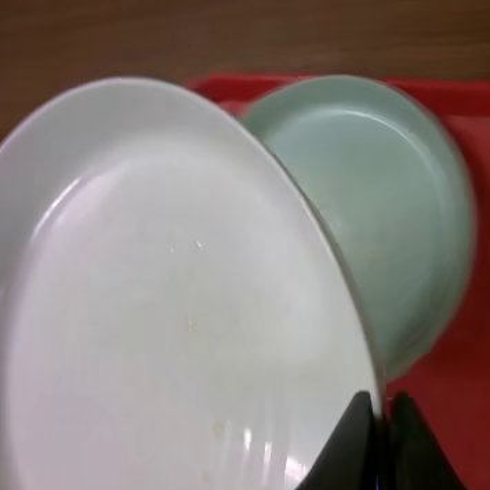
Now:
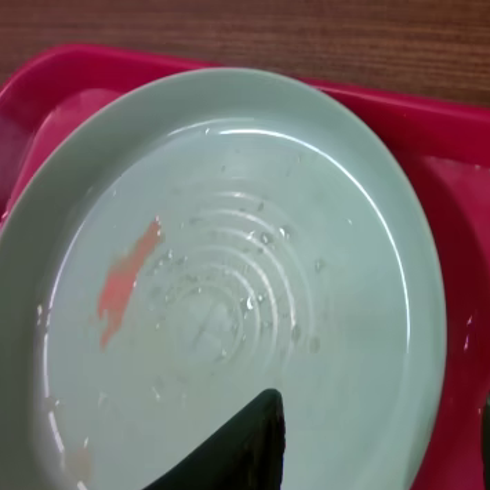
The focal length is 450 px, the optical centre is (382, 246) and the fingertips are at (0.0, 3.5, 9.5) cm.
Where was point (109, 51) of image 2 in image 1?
[236, 75]
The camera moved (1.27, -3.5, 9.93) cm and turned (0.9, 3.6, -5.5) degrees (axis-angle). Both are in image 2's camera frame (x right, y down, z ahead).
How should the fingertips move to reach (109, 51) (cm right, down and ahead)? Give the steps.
Same point in image 1: (236, 75)
Lens distortion: small
With the camera's turn undone = (236, 75) rotated by (-0.9, -3.6, 5.5) degrees = (222, 65)
Disparity in x = 222 - 109 = 113 px
Pixels from centre = 222 - 382 = -160 px
Depth = (focal length × move right - pixels from centre × move ahead) / disparity = (450 × 1.27 - (-160) × 9.93) / 113 = (571.5 - (-1588.8)) / 113 = 2160.3 / 113 = 19.1 cm
Right of the camera ≈ -11.7 cm
Down from the camera ≈ -8.4 cm
Offset = (right, down, depth) - fingertips = (-11.7, -8.4, 19.1) - (0.0, 3.5, 9.5) = (-11.7, -11.9, 9.6) cm
Between the fingers? no
